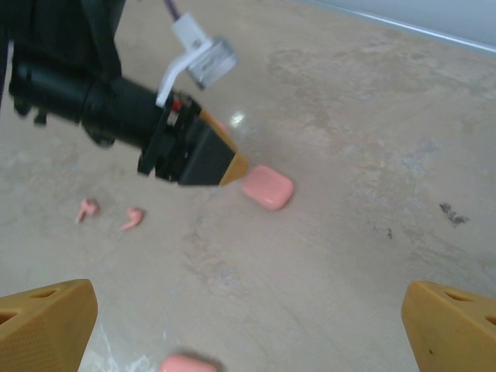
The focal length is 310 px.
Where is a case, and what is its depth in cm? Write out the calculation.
Pixel: (266, 187)
Edge pixels: (258, 202), (276, 172)
Span in pixels = √((276 − 258)² + (202 − 172)²) = 35 px
Actual span ≈ 4.5 cm
Distance = focal length × actual span / span in pixels = 310 × 4.5 / 35 = 39.9 cm
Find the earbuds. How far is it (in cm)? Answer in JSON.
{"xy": [87, 208], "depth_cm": 40.2}
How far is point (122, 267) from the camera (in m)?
0.365
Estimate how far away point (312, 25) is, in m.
0.535
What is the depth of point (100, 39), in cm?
21.1
